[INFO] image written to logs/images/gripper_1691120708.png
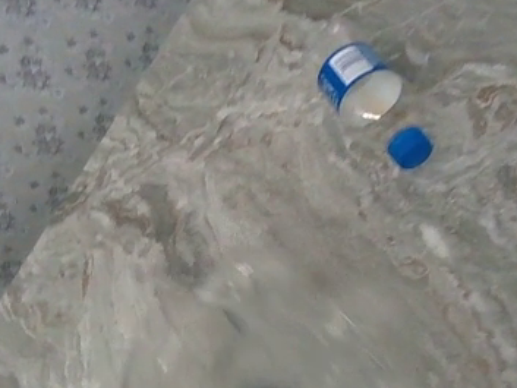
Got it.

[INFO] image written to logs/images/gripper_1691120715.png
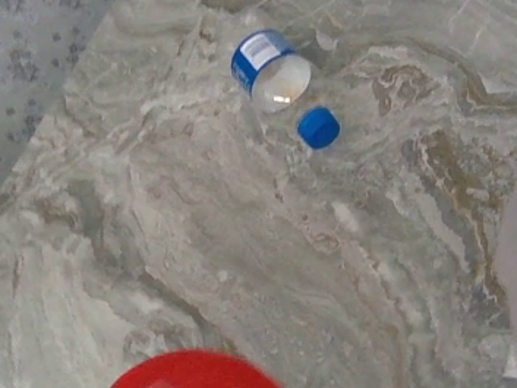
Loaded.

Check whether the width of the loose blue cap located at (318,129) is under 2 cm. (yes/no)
No.
